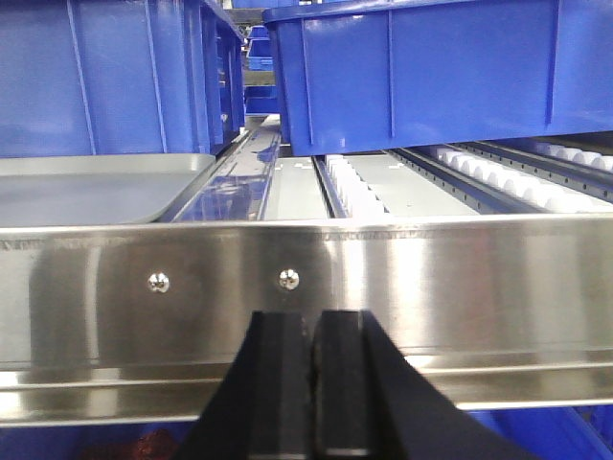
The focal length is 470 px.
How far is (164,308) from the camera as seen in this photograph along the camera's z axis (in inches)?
8.23

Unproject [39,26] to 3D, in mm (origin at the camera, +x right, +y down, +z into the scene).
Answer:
(-231, -164, 415)

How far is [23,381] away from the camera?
0.695 ft

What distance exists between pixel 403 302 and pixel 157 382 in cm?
11.7

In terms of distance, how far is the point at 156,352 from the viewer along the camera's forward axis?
212 millimetres

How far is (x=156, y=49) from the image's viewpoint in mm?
427

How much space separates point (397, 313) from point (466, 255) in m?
0.040

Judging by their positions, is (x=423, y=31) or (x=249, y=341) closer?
(x=249, y=341)

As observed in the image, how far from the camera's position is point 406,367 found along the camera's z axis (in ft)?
0.281

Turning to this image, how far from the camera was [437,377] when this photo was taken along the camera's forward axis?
0.718ft

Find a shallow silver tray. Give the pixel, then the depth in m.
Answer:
(87, 187), 0.378 m

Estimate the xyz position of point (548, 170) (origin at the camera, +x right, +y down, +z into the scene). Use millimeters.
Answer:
(305, -56, 600)

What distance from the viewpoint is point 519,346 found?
220 mm

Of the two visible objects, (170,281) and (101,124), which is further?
(101,124)

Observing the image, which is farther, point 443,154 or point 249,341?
point 443,154

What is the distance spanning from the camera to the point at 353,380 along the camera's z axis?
0.085 meters

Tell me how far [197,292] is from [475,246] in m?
0.124

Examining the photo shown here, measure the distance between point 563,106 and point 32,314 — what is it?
599 millimetres
